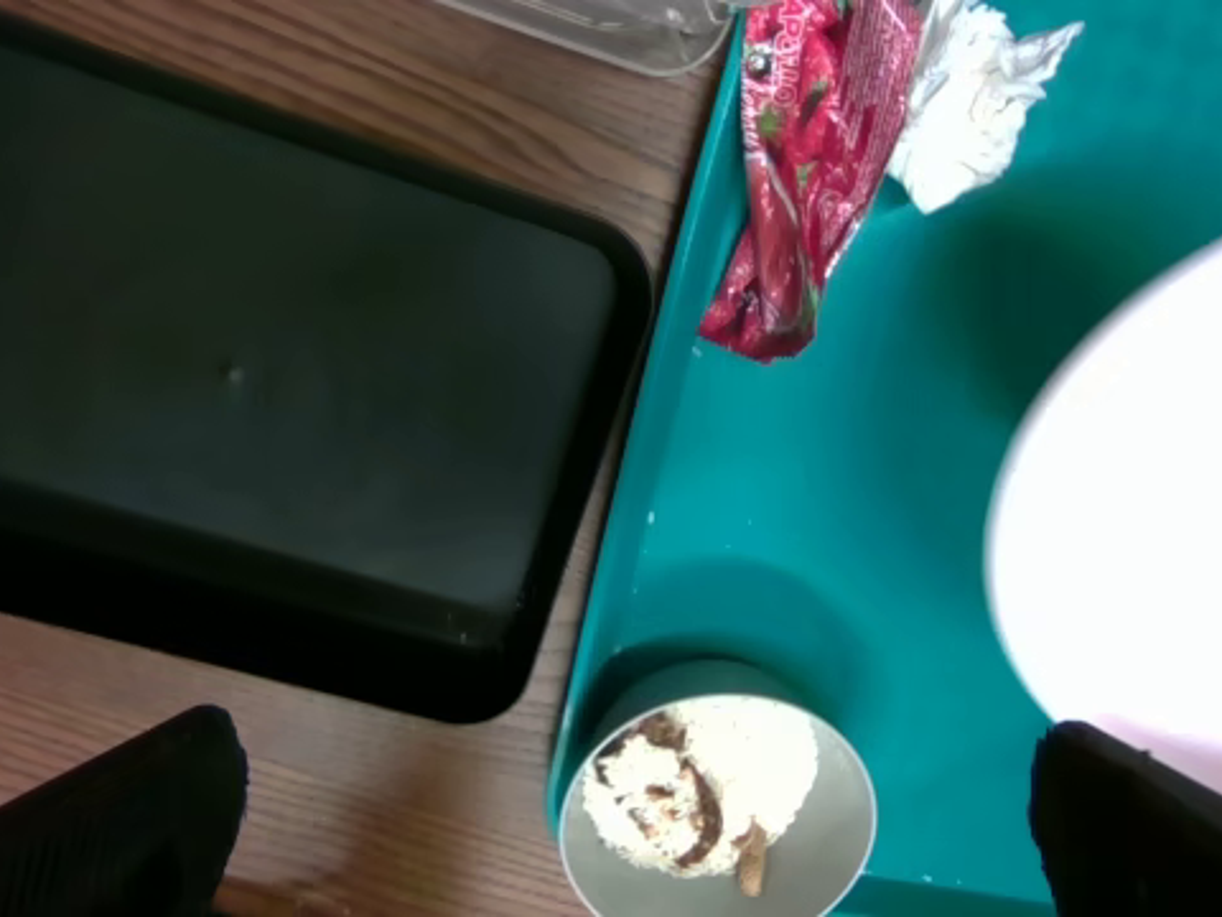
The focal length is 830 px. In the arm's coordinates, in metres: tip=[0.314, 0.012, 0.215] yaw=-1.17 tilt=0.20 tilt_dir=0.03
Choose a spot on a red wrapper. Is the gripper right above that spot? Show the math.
Red wrapper: at (828, 54)
Where the gripper would land: (595, 396)
Error right in the image ~ 0.072 m
Error up in the image ~ 0.113 m
Image right, in the arm's axes = (cos(yaw), sin(yaw)) = (cos(-1.17), sin(-1.17)) = (0.390, -0.921)
Image up, in the arm's axes = (-sin(yaw), cos(yaw)) = (0.921, 0.390)
Move = error right * image right + error up * image up = 0.072 * (0.390, -0.921) + 0.113 * (0.921, 0.390) = (0.132, -0.022) m
New position = tip + move = (0.314, 0.012) + (0.132, -0.022) = (0.446, -0.010) m
Length of the move = sqrt(0.132**2 + (-0.022)**2) = 0.134 m
Lined up (within 0.02 m)? 0.134 >= 0.02, so no
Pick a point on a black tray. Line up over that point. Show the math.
Black tray: at (235, 355)
Where the gripper would land: (595, 396)
Error right in the image ~ -0.129 m
Error up in the image ~ 0.014 m
Image right, in the arm's axes = (cos(yaw), sin(yaw)) = (cos(-1.17), sin(-1.17)) = (0.390, -0.921)
Image up, in the arm's axes = (-sin(yaw), cos(yaw)) = (0.921, 0.390)
Move = error right * image right + error up * image up = -0.129 * (0.390, -0.921) + 0.014 * (0.921, 0.390) = (-0.037, 0.124) m
New position = tip + move = (0.314, 0.012) + (-0.037, 0.124) = (0.277, 0.136) m
Length of the move = sqrt((-0.037)**2 + 0.124**2) = 0.129 m
Lined up before the move (within 0.02 m)? 0.129 >= 0.02, so no
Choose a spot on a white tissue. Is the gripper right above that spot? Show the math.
White tissue: at (981, 75)
Where the gripper would land: (595, 396)
Error right in the image ~ 0.118 m
Error up in the image ~ 0.107 m
Image right, in the arm's axes = (cos(yaw), sin(yaw)) = (cos(-1.17), sin(-1.17)) = (0.390, -0.921)
Image up, in the arm's axes = (-sin(yaw), cos(yaw)) = (0.921, 0.390)
Move = error right * image right + error up * image up = 0.118 * (0.390, -0.921) + 0.107 * (0.921, 0.390) = (0.145, -0.067) m
New position = tip + move = (0.314, 0.012) + (0.145, -0.067) = (0.459, -0.055) m
Length of the move = sqrt(0.145**2 + (-0.067)**2) = 0.160 m
Lined up (within 0.02 m)? 0.160 >= 0.02, so no
